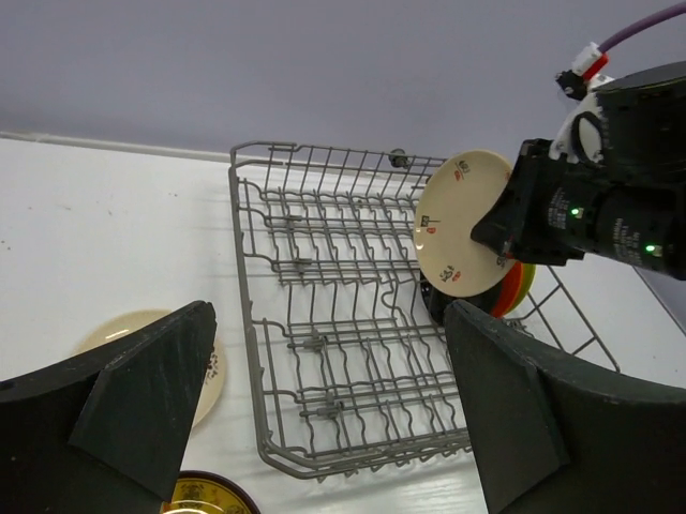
Input: Using clock directions with 12 straight ahead, is the beige plate near [470, 181] nearer 3 o'clock or 9 o'clock for someone in front of the camera facing it?
Output: 9 o'clock.
Input: Suppose I mirror this picture across its horizontal axis. Would the beige plate near [470, 181] then appear on the right or left?
Output: Right.
